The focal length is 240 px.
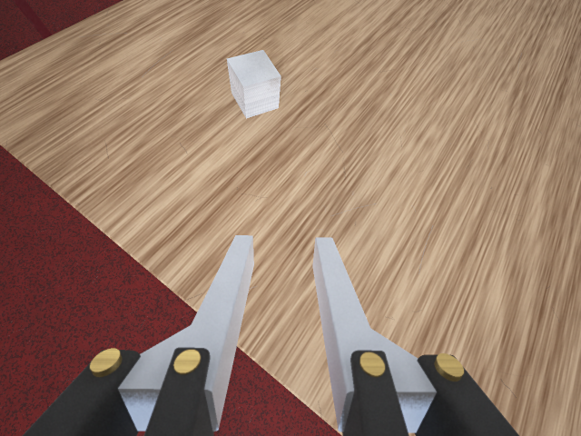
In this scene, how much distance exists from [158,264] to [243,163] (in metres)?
0.127

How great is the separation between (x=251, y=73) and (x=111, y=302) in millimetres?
1149

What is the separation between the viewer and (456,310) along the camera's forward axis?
222 mm

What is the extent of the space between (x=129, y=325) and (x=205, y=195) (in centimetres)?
104.2

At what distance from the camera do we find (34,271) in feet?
3.288

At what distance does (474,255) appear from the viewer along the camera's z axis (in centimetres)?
24.5

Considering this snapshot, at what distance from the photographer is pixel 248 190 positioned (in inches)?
9.56

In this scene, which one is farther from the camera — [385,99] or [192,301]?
[385,99]

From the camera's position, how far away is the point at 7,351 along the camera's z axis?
2.942ft

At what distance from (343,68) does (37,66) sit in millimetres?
365

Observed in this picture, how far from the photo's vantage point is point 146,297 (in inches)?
39.91

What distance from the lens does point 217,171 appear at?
0.809 ft

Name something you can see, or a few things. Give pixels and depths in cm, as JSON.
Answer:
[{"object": "block", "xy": [254, 83], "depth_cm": 23.9}]

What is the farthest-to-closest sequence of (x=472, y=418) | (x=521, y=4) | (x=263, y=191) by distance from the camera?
(x=521, y=4) > (x=263, y=191) > (x=472, y=418)

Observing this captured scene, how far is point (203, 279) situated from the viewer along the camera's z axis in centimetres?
20.8

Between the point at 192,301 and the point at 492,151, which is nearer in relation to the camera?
the point at 192,301

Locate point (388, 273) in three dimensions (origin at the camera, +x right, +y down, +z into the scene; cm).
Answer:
(9.4, 5.4, 22.8)

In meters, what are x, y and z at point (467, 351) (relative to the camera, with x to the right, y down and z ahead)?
(0.158, 0.119, 0.210)
